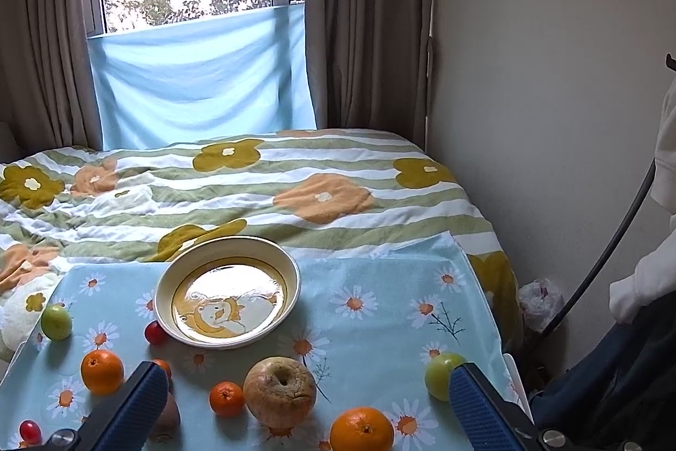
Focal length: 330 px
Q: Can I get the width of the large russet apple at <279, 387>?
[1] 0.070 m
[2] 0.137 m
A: 1
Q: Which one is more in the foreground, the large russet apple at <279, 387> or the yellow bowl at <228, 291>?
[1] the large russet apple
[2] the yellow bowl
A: 1
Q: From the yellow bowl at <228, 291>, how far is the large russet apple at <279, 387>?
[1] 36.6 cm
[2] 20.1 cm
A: 2
